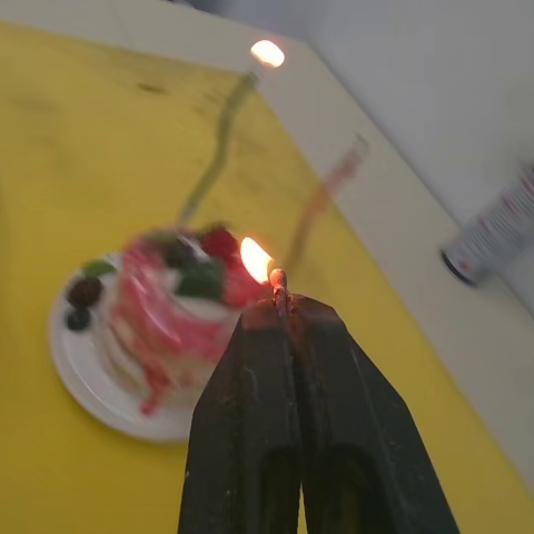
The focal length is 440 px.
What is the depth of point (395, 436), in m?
0.061
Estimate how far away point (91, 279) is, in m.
0.243
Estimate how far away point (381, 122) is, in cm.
70.5
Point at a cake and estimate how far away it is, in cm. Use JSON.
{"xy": [183, 288], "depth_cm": 19.7}
